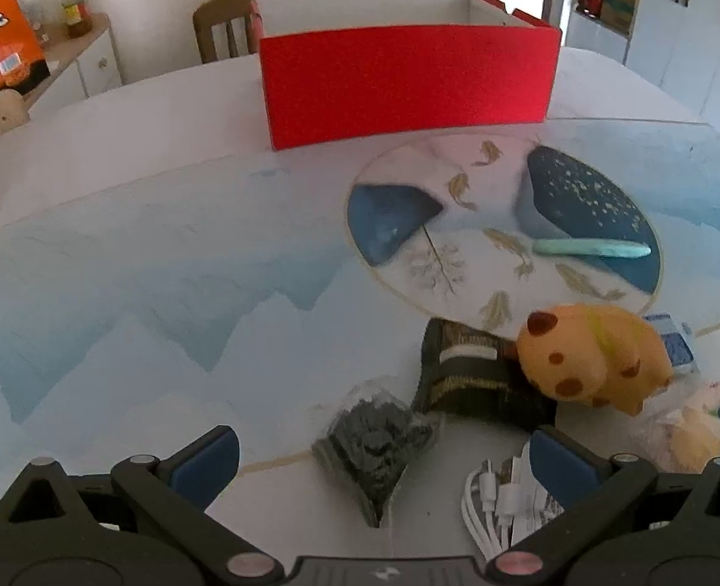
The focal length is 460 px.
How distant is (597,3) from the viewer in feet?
7.126

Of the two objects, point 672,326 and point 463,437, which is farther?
point 672,326

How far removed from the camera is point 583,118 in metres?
0.445

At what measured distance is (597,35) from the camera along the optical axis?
2.293 m

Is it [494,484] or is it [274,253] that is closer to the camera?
[494,484]

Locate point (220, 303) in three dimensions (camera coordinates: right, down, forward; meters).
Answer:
(-0.086, 0.006, 0.271)

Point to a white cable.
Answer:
(509,505)

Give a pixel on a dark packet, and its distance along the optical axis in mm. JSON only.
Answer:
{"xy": [473, 375], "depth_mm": 195}

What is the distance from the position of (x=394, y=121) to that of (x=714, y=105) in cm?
224.2

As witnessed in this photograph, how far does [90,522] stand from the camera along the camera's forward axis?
0.202 ft

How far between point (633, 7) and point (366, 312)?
2.820 metres

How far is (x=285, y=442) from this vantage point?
0.685ft

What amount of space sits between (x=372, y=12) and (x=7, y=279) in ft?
1.612

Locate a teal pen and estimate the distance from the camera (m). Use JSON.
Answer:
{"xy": [592, 248], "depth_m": 0.286}

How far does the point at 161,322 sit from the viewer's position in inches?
10.34

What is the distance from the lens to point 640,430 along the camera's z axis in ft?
0.658

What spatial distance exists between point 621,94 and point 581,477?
61.1 cm

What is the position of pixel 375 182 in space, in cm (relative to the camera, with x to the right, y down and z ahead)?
(1.1, -8.7, 35.1)

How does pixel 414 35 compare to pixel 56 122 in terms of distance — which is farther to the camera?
pixel 56 122

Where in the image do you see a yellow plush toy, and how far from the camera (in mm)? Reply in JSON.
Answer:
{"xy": [592, 357], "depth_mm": 169}

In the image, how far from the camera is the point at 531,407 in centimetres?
19.2

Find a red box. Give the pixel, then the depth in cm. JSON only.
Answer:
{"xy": [406, 82], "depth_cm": 36.6}
